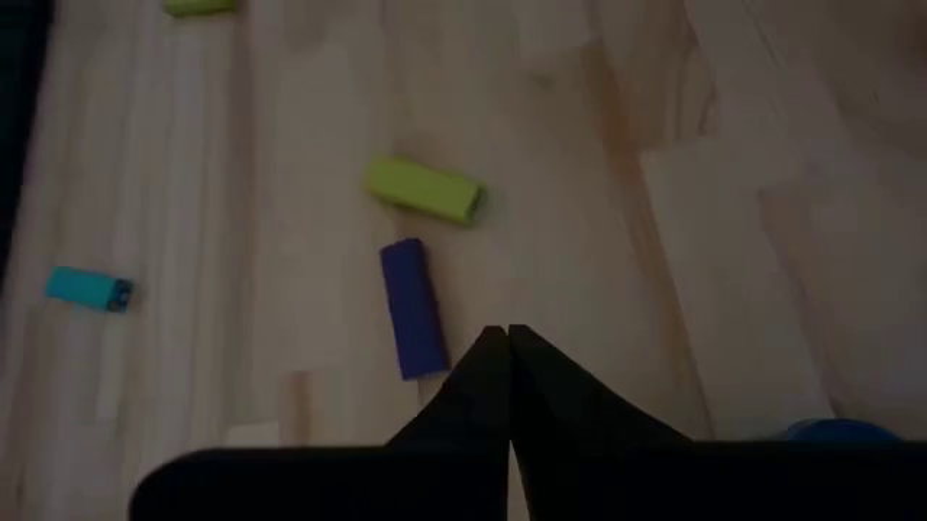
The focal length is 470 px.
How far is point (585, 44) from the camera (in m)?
0.272
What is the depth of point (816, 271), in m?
0.205
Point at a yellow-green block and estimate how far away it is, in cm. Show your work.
Position in the image: (423, 188)
Opposite edges: (416, 208), (428, 170)
Span in pixels = √((428 − 416)² + (208 − 170)²) = 40 px
True span ≈ 2.4 cm
Depth = focal length × true span / span in pixels = 470 × 2.4 / 40 = 28.2 cm
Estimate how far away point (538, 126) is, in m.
0.270
